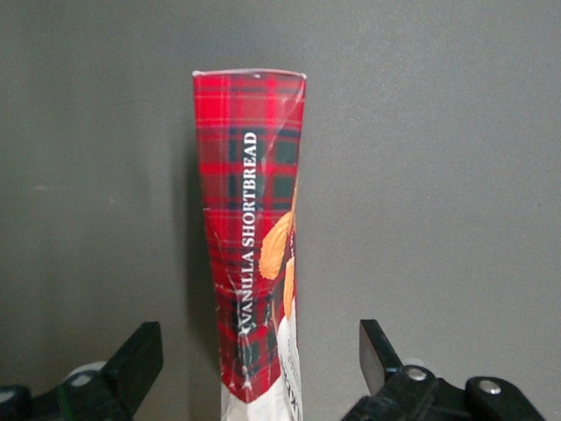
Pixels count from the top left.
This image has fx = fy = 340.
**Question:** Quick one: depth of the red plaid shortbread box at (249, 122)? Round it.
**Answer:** Depth: 0.12 m.

